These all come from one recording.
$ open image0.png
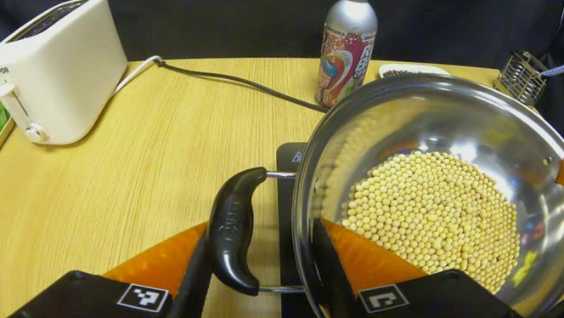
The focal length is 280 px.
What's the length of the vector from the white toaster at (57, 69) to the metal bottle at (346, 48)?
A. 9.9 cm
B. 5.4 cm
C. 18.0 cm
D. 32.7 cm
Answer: D
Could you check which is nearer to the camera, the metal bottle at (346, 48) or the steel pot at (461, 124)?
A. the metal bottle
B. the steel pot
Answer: B
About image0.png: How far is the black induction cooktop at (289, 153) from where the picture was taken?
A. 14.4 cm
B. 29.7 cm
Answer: B
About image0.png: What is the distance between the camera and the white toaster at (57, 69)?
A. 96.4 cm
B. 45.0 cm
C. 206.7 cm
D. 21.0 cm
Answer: D
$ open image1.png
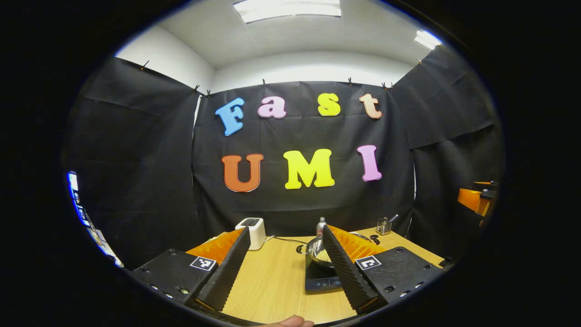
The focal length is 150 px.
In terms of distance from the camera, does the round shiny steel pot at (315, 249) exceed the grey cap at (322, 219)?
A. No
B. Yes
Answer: A
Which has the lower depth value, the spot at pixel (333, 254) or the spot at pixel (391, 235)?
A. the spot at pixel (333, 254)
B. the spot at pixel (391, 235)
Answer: A
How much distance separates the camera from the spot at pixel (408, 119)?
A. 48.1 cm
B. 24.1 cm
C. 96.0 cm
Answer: C
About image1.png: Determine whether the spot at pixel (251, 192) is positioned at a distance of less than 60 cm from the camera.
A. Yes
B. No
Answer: B
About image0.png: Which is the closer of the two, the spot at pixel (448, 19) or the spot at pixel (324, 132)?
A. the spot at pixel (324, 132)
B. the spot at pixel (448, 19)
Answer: A
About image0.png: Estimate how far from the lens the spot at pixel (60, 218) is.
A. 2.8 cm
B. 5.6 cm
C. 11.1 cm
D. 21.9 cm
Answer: D
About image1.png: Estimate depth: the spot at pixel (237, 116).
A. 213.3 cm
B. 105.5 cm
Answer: B
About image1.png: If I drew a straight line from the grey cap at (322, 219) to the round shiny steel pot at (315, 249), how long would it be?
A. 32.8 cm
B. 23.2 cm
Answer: B
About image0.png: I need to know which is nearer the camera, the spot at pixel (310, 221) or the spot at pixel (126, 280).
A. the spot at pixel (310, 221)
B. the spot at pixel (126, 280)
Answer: B
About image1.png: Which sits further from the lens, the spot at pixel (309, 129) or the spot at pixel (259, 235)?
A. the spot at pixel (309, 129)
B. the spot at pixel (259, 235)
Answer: A
